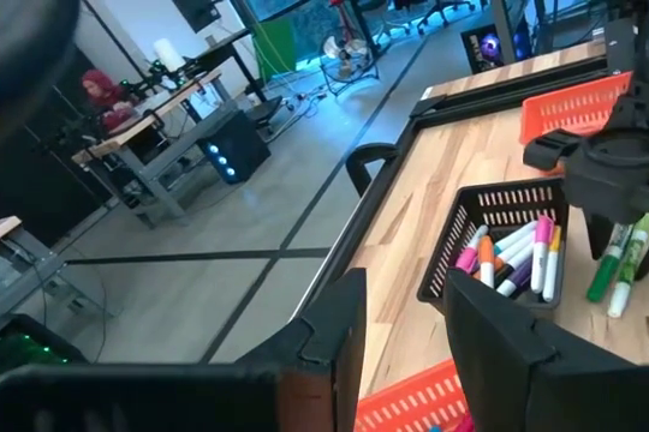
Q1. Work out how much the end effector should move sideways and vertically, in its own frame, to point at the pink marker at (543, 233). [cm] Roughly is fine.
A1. 15 cm to the right / 8 cm down

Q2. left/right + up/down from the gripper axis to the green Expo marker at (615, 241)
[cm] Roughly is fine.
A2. 19 cm to the right / 7 cm down

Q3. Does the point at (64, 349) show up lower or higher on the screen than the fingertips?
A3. lower

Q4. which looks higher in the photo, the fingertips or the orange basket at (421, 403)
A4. the fingertips

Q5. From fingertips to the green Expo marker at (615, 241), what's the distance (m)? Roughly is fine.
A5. roughly 0.29 m

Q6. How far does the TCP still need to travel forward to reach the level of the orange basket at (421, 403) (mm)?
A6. roughly 118 mm

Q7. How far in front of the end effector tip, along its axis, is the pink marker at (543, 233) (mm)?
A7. roughly 240 mm

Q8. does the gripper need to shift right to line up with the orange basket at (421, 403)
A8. yep

